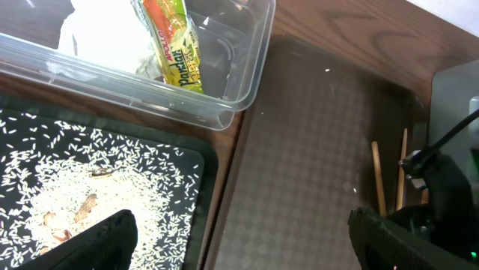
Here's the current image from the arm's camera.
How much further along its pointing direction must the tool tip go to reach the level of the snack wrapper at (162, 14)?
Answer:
Around 21.5 cm
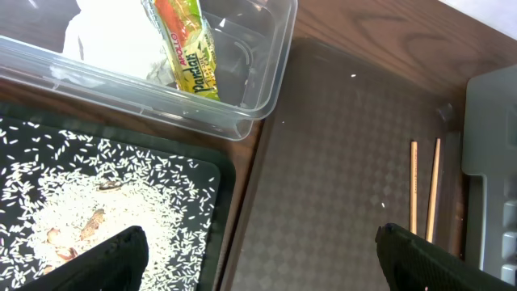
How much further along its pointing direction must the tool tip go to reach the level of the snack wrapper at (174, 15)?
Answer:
Around 21.5 cm
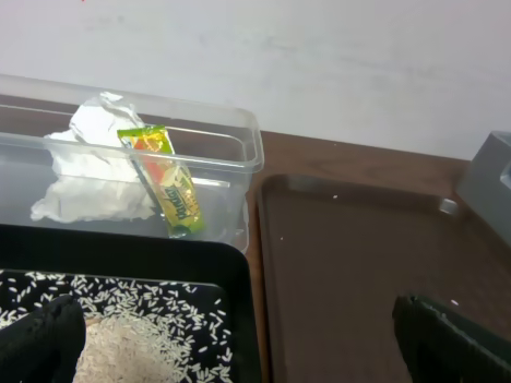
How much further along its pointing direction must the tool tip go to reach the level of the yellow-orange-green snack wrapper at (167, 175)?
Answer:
Around 19.6 cm
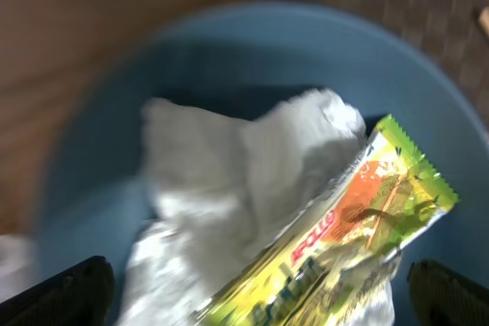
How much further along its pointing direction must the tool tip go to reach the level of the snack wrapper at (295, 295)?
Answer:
Around 2.8 cm
